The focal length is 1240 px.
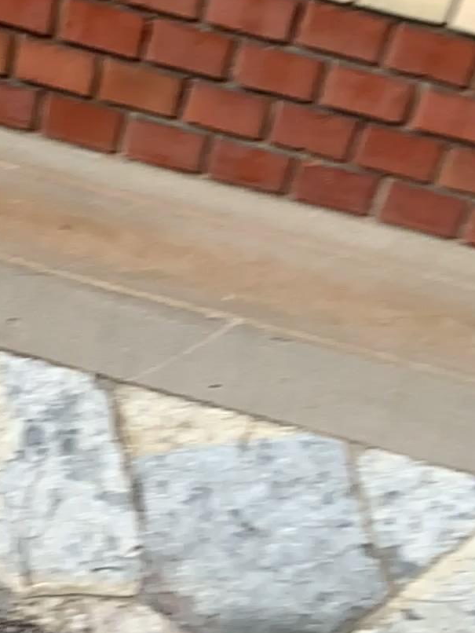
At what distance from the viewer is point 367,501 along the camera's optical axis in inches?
76.1

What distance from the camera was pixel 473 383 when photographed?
1842mm

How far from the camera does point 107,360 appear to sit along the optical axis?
1.83 meters

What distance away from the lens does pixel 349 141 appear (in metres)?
1.76

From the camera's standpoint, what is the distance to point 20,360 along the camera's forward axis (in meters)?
1.83

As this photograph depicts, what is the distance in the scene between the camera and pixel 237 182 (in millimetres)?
1792

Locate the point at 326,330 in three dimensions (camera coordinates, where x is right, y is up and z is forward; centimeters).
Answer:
(13, -2, 182)

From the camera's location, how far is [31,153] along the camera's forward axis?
178cm

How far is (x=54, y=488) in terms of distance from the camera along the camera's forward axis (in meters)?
1.95

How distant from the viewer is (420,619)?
2052mm
